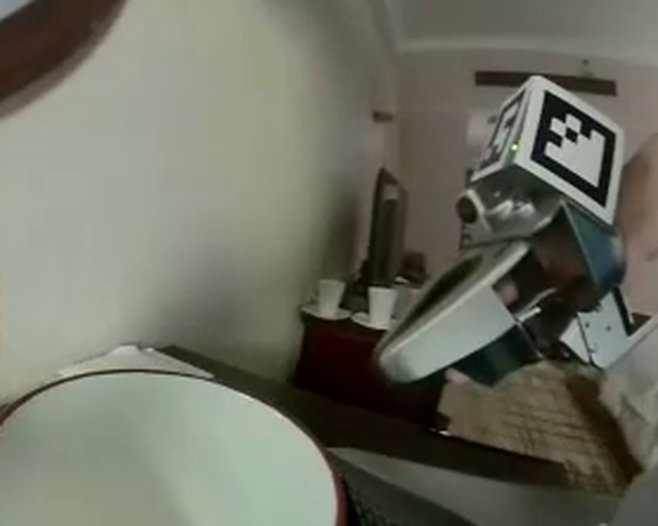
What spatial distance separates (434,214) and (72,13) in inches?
124.58

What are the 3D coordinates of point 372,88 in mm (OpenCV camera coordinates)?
(301, -984, 2109)

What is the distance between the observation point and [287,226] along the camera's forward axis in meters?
0.994

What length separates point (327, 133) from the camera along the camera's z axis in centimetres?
130.4

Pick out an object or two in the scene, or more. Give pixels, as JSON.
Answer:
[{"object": "cup", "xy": [159, 503]}]

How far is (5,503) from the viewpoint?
0.046m

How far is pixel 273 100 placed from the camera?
84.5 centimetres

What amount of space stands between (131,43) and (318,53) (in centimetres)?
90.5

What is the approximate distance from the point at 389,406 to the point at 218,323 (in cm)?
67.9

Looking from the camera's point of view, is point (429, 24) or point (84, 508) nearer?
point (84, 508)

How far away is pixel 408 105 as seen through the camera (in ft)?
10.446

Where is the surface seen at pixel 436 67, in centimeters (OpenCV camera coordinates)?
(100.1, -159.9, 308.0)

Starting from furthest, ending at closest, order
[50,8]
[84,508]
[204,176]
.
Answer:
[204,176] → [50,8] → [84,508]

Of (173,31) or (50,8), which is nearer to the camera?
(50,8)

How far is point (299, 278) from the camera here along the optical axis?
1.153 meters

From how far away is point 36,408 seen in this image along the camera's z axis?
0.072 meters

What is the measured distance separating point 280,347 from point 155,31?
876 mm

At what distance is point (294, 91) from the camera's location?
0.976m
